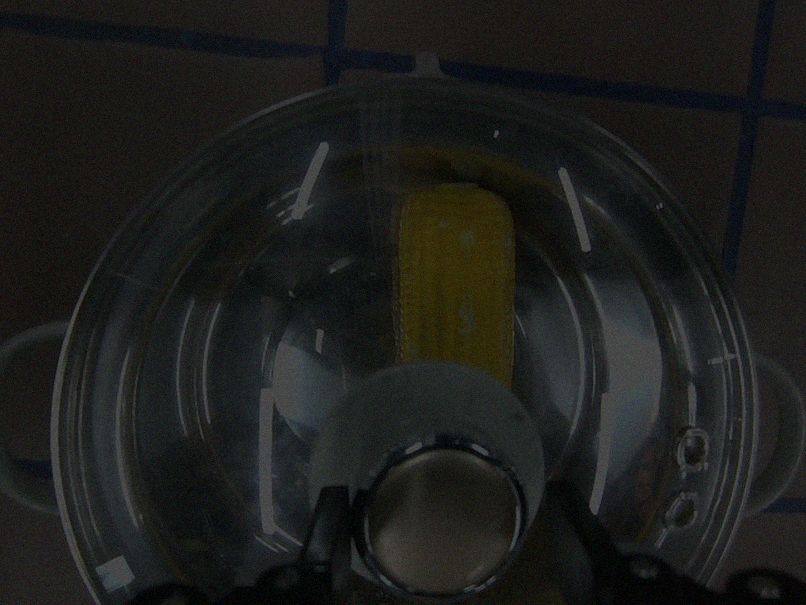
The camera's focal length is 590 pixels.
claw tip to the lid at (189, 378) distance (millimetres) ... 126
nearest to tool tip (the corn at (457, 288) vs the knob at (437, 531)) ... knob
